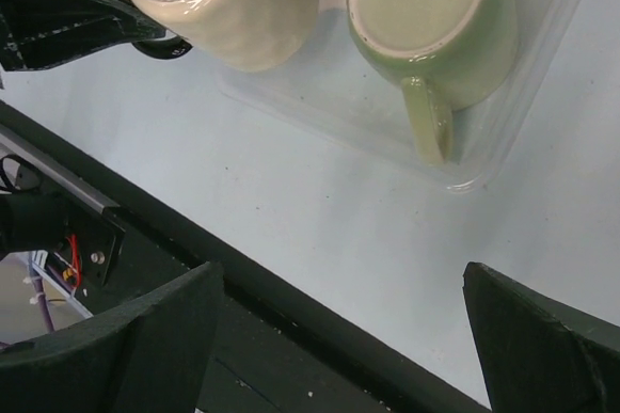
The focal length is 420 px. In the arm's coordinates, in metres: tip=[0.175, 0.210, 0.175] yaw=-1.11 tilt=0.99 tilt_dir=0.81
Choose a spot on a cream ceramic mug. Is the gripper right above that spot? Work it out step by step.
Cream ceramic mug: pixel (250, 15)
Going straight down, the gripper lands at: (451, 251)
Error right in the picture ≈ -0.076 m
Error up in the picture ≈ 0.129 m
Picture right, in the arm's axes = (cos(yaw), sin(yaw)) = (cos(-1.11), sin(-1.11)) = (0.445, -0.896)
Picture up, in the arm's axes = (-sin(yaw), cos(yaw)) = (0.896, 0.445)
Move = error right × picture right + error up × picture up = -0.076 × (0.445, -0.896) + 0.129 × (0.896, 0.445) = (0.082, 0.126) m
New position = tip + move = (0.175, 0.210) + (0.082, 0.126) = (0.257, 0.336) m
Distance to move = √(0.082² + 0.126²) = 0.150 m
Lined up (within 0.02 m)? 0.150 ≥ 0.02, so no
